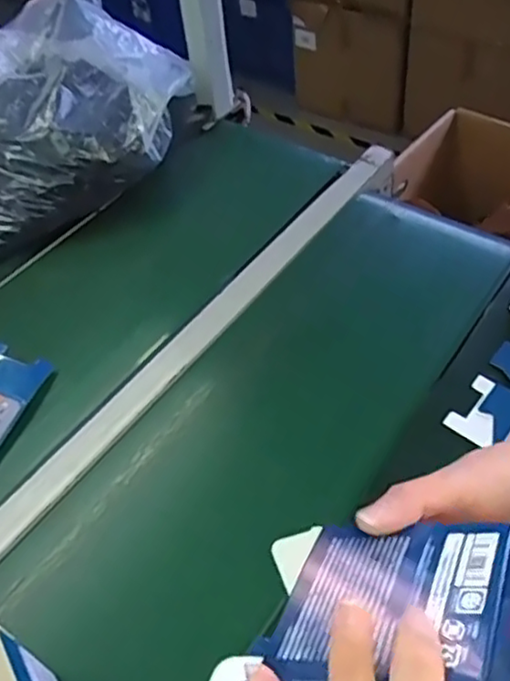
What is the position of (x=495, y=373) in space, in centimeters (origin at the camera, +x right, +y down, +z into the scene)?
(25.9, 3.6, 69.4)

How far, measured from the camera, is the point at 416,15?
171.6 centimetres

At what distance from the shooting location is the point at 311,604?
10.84 inches

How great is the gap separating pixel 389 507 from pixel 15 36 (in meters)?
0.91

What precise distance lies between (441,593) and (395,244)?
0.74m

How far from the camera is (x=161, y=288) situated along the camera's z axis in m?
1.06

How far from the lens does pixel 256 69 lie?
2.07 m

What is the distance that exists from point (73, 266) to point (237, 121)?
34.6cm

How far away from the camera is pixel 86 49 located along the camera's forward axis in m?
0.90

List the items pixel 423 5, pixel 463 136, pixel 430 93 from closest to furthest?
pixel 463 136
pixel 423 5
pixel 430 93

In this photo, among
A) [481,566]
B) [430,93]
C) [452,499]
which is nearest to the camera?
[481,566]

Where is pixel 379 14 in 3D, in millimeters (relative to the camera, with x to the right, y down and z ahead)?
(350, -920, 1809)

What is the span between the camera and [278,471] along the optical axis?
69.5 centimetres

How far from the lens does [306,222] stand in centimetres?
86.3

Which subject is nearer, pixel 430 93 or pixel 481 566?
pixel 481 566

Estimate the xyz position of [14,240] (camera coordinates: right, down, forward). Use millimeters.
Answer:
(-308, -129, 857)

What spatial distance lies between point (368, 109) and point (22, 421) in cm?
165.9

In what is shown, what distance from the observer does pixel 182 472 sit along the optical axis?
661 millimetres

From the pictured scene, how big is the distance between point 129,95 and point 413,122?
141.6 centimetres

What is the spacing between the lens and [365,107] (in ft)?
6.64

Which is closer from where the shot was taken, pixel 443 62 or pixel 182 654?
pixel 182 654

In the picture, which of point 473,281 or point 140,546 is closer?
point 140,546

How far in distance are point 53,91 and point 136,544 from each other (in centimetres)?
57.1
